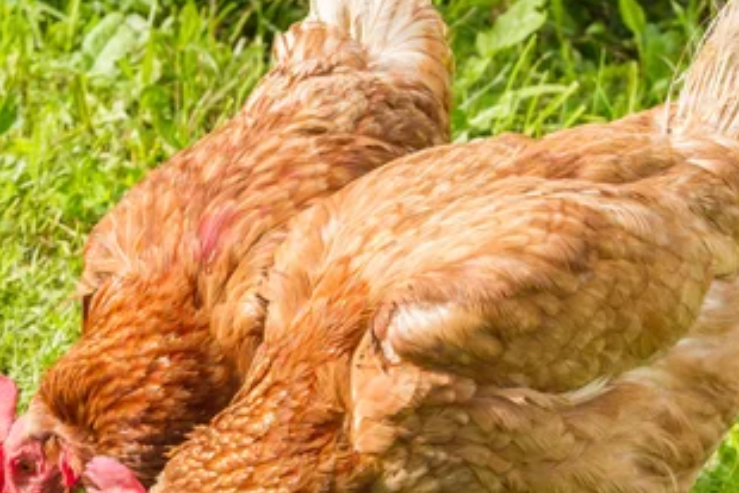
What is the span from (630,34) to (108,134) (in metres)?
1.88

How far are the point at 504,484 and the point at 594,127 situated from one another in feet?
3.13

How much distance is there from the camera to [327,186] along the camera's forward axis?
383cm

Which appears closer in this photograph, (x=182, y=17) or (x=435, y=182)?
(x=435, y=182)

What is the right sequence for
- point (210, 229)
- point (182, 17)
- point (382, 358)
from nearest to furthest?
point (382, 358) < point (210, 229) < point (182, 17)

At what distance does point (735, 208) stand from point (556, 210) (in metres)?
0.45

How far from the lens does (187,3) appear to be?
17.9ft

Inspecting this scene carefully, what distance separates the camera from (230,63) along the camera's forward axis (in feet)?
17.4

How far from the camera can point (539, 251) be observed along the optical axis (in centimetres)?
326

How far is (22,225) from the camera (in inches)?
182

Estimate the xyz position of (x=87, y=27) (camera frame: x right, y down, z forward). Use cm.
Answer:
(-86, -67, 548)

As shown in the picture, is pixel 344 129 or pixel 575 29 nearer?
pixel 344 129

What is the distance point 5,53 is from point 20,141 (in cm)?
46

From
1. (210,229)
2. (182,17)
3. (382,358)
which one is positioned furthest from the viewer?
(182,17)

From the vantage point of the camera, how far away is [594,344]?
331 centimetres

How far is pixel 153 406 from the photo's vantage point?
3.46 meters

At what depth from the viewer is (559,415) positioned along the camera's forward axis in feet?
10.7

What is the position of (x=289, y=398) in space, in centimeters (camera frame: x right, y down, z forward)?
(-14, 27, 321)

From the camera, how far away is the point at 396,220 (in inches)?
136

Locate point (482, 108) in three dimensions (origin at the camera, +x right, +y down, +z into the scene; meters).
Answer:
(0.33, -0.40, 5.25)

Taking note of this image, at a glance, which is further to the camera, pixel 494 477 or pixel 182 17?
pixel 182 17

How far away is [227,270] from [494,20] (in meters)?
2.23

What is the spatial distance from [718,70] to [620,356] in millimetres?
770
